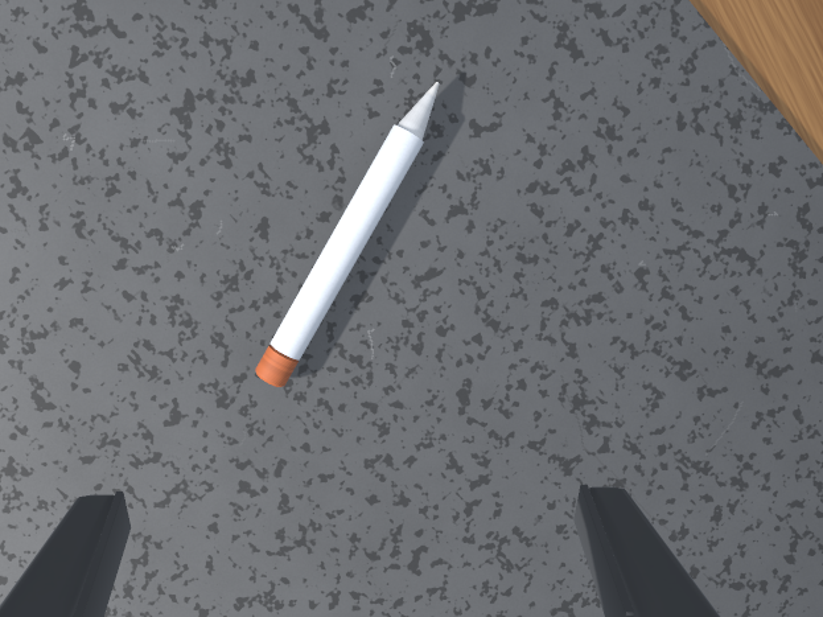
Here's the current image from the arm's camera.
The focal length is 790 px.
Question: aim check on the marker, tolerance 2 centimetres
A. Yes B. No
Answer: B.

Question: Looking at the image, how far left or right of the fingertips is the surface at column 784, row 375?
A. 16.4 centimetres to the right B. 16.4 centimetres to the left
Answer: A.

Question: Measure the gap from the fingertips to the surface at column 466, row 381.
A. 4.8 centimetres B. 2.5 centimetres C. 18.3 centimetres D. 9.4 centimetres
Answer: C.

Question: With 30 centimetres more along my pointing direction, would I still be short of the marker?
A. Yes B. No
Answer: B.

